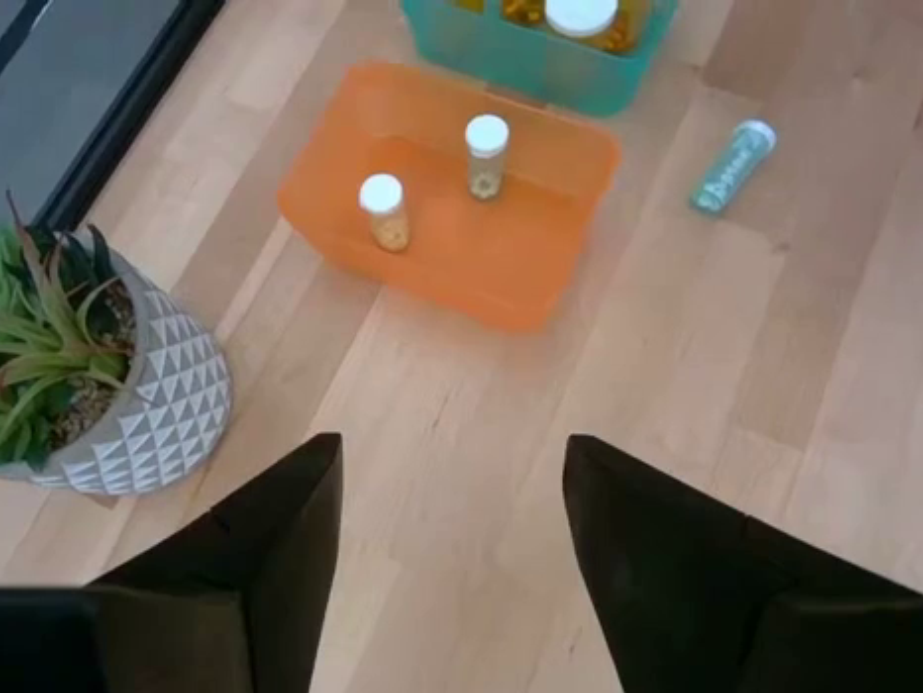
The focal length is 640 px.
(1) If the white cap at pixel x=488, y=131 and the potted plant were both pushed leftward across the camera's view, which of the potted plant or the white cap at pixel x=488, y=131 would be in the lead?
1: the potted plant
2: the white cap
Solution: 1
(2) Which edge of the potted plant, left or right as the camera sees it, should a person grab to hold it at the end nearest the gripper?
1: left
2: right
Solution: 2
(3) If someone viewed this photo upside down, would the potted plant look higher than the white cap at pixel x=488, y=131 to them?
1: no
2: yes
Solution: 2
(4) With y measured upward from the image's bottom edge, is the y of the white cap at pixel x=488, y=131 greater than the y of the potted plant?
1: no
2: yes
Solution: 2
